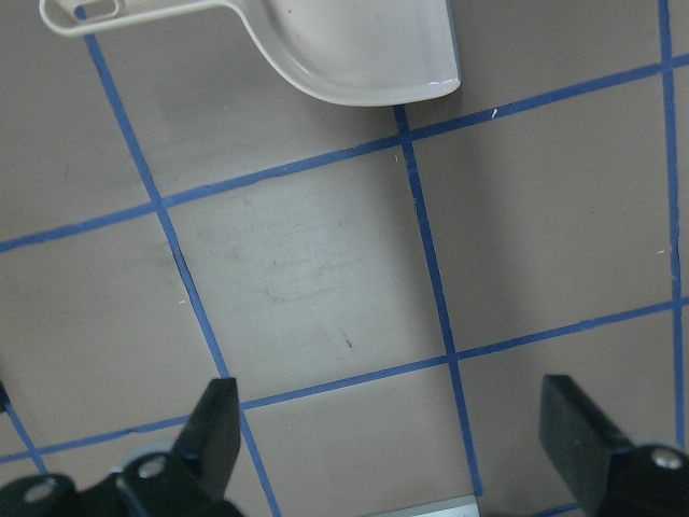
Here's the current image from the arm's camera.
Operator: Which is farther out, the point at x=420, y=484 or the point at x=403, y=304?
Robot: the point at x=420, y=484
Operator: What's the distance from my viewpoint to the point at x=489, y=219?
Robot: approx. 19.3 in
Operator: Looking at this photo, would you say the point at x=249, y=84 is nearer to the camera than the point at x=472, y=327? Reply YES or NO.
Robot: YES
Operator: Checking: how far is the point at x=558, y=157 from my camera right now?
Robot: approx. 18.5 in
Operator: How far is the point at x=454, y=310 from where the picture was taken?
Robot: approx. 20.5 in
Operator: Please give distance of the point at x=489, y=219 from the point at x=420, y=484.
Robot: approx. 12.9 in
